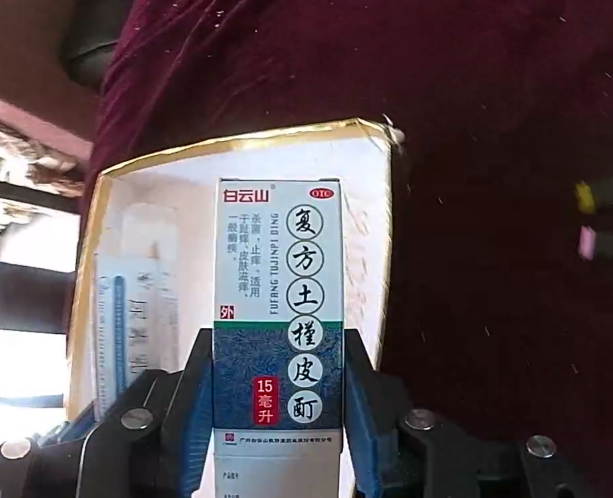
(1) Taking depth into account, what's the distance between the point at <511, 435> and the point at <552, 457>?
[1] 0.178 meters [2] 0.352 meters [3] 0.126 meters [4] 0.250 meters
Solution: 3
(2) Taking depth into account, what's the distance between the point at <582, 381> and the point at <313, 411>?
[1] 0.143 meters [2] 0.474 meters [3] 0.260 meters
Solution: 1
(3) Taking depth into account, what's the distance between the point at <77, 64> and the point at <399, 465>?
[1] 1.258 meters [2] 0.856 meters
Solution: 1
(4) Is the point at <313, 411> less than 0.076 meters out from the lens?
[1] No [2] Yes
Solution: 1
